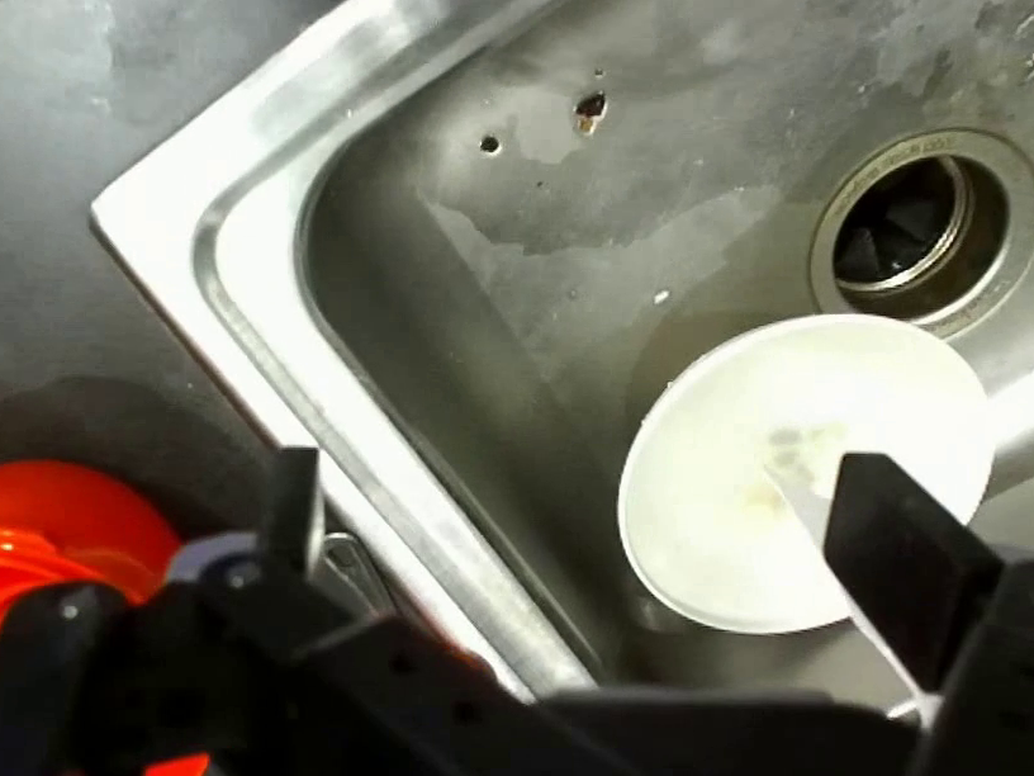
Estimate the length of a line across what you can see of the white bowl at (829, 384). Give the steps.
Physical size ~ 17.5 cm
Edges: (648, 587), (949, 346)
Size in pixels = sqrt((949 - 648)**2 + (587 - 346)**2) = 386 px
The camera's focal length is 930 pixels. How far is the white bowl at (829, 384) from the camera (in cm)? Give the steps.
Distance from the camera = focal length * physical size / size in pixels = 930 * 17.5 / 386 = 42.2 cm
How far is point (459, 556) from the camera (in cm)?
37.1
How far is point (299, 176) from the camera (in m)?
0.294
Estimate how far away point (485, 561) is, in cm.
37.4
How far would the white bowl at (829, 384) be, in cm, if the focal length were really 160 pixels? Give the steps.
Distance from the camera = focal length * physical size / size in pixels = 160 * 17.5 / 386 = 7.3 cm
